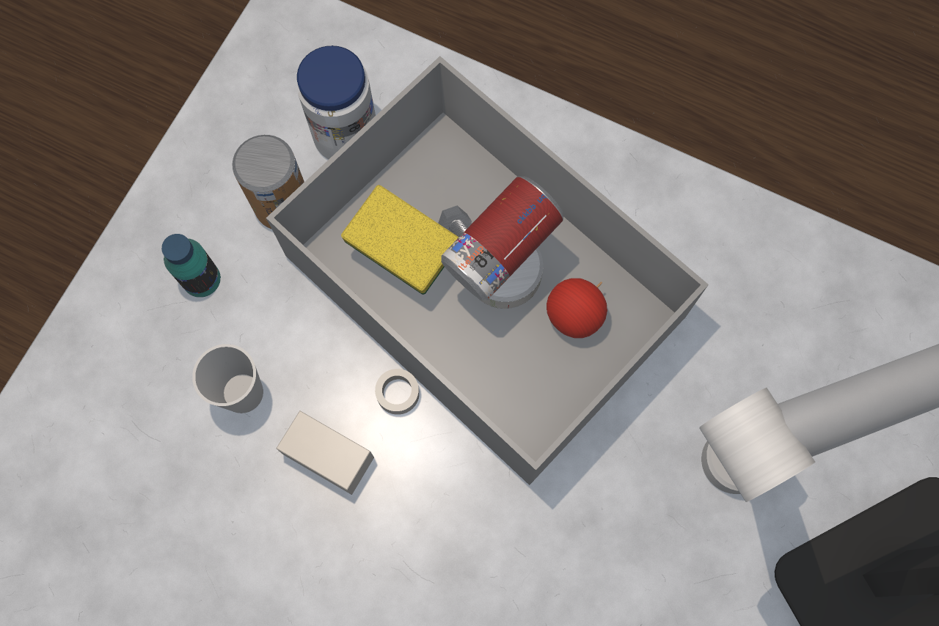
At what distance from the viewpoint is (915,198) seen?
1.987 meters

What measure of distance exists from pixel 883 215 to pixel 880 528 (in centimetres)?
102.2

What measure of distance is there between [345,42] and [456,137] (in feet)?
0.613

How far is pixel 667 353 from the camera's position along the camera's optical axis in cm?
117.3

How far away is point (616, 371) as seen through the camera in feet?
3.821

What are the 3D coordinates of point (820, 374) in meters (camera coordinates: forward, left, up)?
(1.166, -0.389, -0.069)

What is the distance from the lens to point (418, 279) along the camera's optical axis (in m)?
1.126

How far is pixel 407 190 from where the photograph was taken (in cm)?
122.6

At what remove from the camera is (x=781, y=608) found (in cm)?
109.6

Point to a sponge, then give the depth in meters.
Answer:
[399, 239], 1.136 meters

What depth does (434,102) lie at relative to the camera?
1.211 m

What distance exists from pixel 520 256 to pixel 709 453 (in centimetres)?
29.1

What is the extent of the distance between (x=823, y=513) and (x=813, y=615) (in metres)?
0.108

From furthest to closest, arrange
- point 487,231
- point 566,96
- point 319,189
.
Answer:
1. point 566,96
2. point 319,189
3. point 487,231

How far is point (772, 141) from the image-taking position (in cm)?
202.1

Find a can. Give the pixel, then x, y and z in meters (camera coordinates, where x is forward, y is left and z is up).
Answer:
(266, 173), at (1.103, 0.213, 0.147)

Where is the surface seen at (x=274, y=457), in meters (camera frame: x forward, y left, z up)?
(1.142, 0.212, -0.157)

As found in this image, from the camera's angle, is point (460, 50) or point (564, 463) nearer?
point (564, 463)

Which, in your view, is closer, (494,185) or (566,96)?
(494,185)
